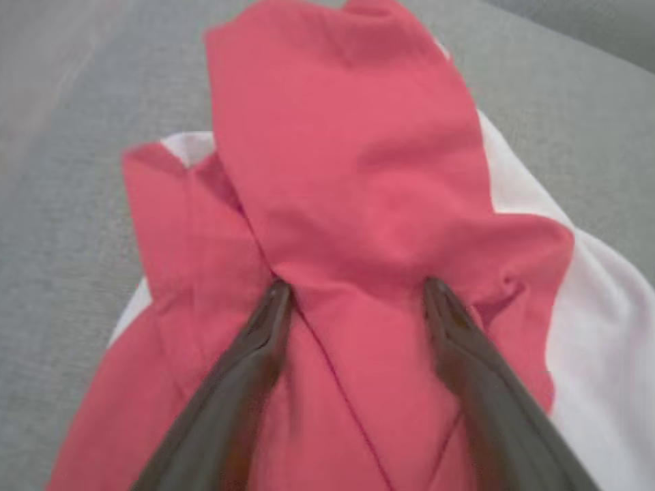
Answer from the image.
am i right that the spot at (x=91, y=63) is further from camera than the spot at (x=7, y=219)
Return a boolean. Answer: true
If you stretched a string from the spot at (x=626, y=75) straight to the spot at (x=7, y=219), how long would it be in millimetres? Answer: about 318 millimeters
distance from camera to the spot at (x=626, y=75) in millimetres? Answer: about 184 millimeters
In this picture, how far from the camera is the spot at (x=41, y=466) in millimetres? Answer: about 97 millimeters
